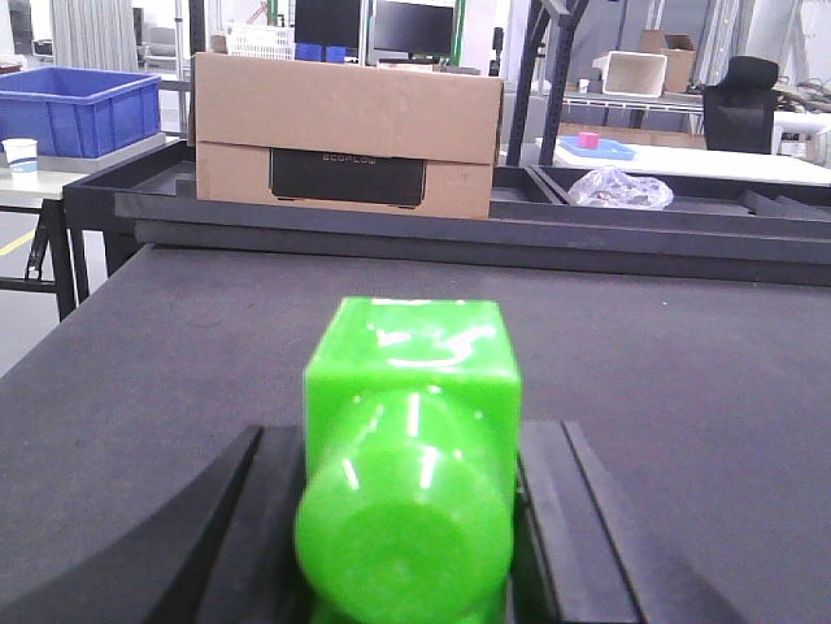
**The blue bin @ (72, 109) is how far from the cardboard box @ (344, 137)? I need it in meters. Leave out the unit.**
0.806

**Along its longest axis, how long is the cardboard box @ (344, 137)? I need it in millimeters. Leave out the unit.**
446

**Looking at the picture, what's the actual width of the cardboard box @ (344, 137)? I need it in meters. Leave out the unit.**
0.210

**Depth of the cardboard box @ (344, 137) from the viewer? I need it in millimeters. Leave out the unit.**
966

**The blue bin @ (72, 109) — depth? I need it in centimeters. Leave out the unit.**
143.5

